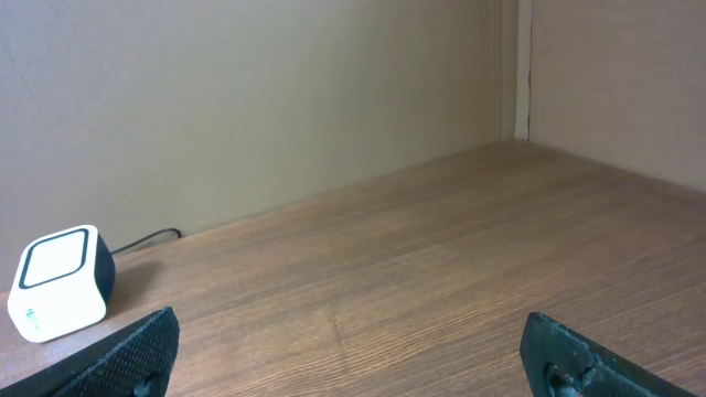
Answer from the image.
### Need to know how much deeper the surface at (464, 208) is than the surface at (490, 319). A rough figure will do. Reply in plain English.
It's 18 centimetres deeper.

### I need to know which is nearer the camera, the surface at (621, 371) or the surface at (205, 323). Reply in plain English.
The surface at (621, 371) is closer to the camera.

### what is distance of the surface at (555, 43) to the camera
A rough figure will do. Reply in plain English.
Its depth is about 59 centimetres.

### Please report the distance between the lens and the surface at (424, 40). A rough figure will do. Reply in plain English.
Looks like 60 centimetres.

